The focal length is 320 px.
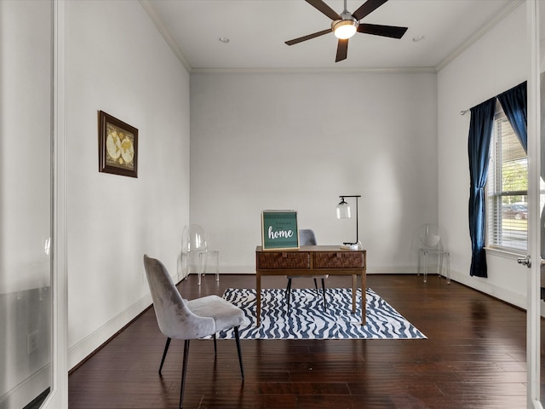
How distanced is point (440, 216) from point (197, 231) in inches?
161

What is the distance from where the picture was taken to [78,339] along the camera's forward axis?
2.36 metres

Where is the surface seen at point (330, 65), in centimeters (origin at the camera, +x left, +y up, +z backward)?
(-98, 235, -532)

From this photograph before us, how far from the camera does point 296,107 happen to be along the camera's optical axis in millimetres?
5531

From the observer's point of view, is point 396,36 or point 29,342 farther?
point 396,36

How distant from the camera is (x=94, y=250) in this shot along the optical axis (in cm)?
258

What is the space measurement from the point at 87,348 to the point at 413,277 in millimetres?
4693

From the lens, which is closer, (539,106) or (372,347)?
(539,106)

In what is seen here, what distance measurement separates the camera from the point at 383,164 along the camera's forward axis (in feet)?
18.1

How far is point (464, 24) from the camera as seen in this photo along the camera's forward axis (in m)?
4.10

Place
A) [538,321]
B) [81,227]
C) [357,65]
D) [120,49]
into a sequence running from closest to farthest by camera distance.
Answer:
1. [538,321]
2. [81,227]
3. [120,49]
4. [357,65]

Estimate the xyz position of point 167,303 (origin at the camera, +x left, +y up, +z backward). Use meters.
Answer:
(0.63, -0.60, -1.90)

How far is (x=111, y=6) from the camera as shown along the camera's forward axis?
2.87m

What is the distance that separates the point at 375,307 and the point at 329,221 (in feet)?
6.88

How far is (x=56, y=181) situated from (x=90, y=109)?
125 centimetres

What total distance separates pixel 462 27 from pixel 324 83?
2.11 metres

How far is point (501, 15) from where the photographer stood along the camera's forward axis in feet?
12.5

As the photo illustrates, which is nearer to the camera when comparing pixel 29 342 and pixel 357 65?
pixel 29 342

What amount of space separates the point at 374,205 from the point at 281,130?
2089 millimetres

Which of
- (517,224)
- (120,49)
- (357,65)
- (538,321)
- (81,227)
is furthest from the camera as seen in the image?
(357,65)

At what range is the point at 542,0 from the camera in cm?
154

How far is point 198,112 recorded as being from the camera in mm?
5539

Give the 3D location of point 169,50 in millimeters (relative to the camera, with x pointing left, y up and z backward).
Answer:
(1466, 2178, -4465)
